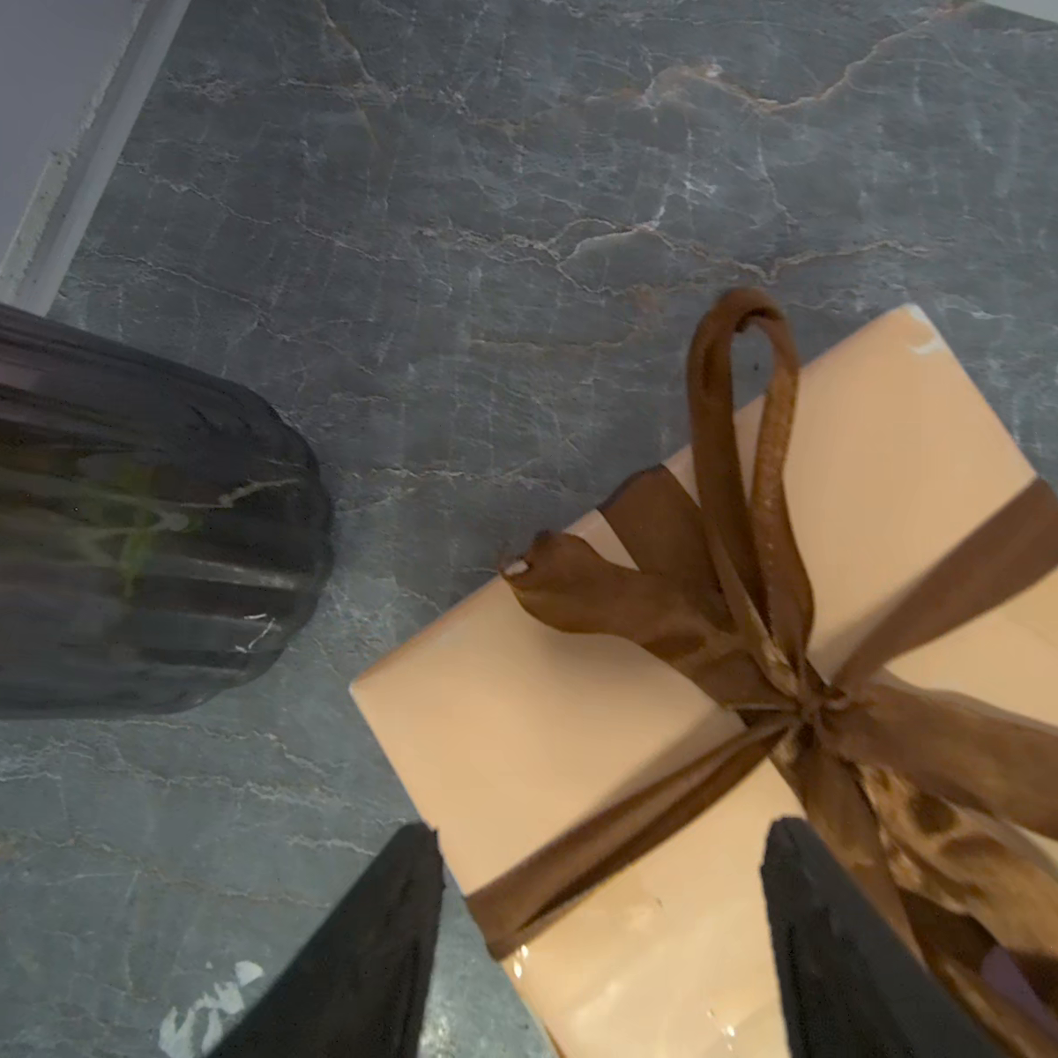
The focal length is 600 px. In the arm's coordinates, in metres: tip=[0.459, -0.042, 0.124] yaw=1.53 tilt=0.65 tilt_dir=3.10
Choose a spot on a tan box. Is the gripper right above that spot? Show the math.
Tan box: pixel (541, 733)
Going straight down, the gripper lands at: (590, 787)
Offset right in the picture ~ -0.011 m
Offset up in the picture ~ 0.011 m
Picture right, in the arm's axes = (cos(yaw), sin(yaw)) = (cos(1.53), sin(1.53)) = (0.041, 0.999)
Picture up, in the arm's axes = (-sin(yaw), cos(yaw)) = (-0.999, 0.041)
Move = offset right * picture right + offset up * picture up = -0.011 * (0.041, 0.999) + 0.011 * (-0.999, 0.041) = (-0.011, -0.011) m
Goal = tip + move = (0.459, -0.042) + (-0.011, -0.011) = (0.448, -0.053) m
Distance to move = sqrt((-0.011)**2 + (-0.011)**2) = 0.016 m
Lined up (within 0.02 m)? 0.016 < 0.02, so yes
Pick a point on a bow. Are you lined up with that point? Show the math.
Bow: pixel (791, 706)
Going straight down, the gripper lands at: (590, 787)
Offset right in the picture ~ 0.045 m
Offset up in the picture ~ 0.018 m
Picture right, in the arm's axes = (cos(yaw), sin(yaw)) = (cos(1.53), sin(1.53)) = (0.041, 0.999)
Picture up, in the arm's axes = (-sin(yaw), cos(yaw)) = (-0.999, 0.041)
Move = offset right * picture right + offset up * picture up = 0.045 * (0.041, 0.999) + 0.018 * (-0.999, 0.041) = (-0.016, 0.046) m
Goal = tip + move = (0.459, -0.042) + (-0.016, 0.046) = (0.443, 0.004) m
Distance to move = sqrt((-0.016)**2 + 0.046**2) = 0.049 m
Lined up (within 0.02 m)? 0.049 >= 0.02, so no
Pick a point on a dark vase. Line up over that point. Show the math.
Dark vase: pixel (11, 549)
Going straight down, the gripper lands at: (590, 787)
Offset right in the picture ~ -0.114 m
Offset up in the picture ~ 0.047 m
Picture right, in the arm's axes = (cos(yaw), sin(yaw)) = (cos(1.53), sin(1.53)) = (0.041, 0.999)
Picture up, in the arm's axes = (-sin(yaw), cos(yaw)) = (-0.999, 0.041)
Move = offset right * picture right + offset up * picture up = -0.114 * (0.041, 0.999) + 0.047 * (-0.999, 0.041) = (-0.052, -0.112) m
Goal = tip + move = (0.459, -0.042) + (-0.052, -0.112) = (0.407, -0.154) m
Distance to move = sqrt((-0.052)**2 + (-0.112)**2) = 0.123 m
Lined up to begin with (within 0.02 m)? 0.123 >= 0.02, so no
